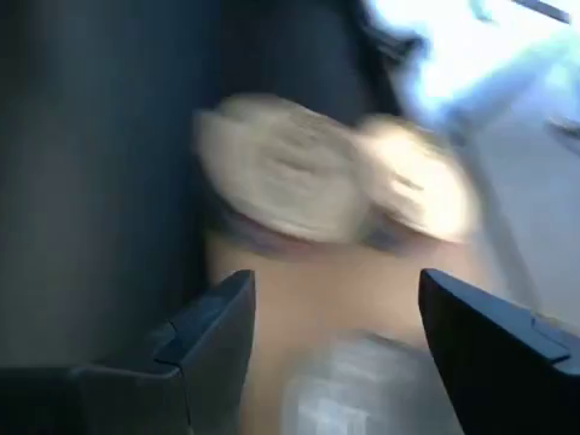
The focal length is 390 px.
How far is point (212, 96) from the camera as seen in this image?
32.2 centimetres

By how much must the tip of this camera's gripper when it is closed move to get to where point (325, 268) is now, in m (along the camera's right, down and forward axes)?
(0.007, 0.013, 0.134)

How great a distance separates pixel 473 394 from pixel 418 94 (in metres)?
0.397

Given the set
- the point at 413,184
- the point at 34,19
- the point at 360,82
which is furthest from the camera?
the point at 360,82

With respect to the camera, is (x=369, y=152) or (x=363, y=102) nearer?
(x=369, y=152)

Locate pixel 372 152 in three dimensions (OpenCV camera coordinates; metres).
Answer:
(0.051, -0.040, 0.241)

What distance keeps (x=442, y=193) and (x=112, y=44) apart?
0.268 m

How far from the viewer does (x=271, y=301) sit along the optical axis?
22.0cm

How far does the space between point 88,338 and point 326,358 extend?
0.429ft

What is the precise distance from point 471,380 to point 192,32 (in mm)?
350

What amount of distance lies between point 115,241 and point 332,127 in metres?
0.149

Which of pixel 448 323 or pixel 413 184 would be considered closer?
pixel 448 323

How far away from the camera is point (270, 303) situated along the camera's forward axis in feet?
0.721

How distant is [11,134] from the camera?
0.248 metres

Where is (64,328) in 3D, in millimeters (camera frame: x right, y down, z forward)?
(-121, 59, 216)

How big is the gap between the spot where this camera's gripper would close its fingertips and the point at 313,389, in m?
0.090

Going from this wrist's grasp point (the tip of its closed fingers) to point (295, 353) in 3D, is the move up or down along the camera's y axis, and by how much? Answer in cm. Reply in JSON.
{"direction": "down", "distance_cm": 5.5}

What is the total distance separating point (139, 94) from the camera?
0.971 feet

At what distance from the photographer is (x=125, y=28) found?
0.317 metres

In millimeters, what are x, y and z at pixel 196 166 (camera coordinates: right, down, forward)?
(-67, -37, 289)

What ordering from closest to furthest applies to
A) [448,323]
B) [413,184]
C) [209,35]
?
[448,323], [413,184], [209,35]

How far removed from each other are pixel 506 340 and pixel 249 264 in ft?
0.554

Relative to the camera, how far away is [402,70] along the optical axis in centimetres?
42.2

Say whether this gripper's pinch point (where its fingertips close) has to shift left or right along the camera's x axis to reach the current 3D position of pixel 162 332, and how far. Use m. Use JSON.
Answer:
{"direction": "left", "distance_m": 0.038}

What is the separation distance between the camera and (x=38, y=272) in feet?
0.730

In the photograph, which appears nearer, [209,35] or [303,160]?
[303,160]

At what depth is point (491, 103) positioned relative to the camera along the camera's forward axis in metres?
1.608
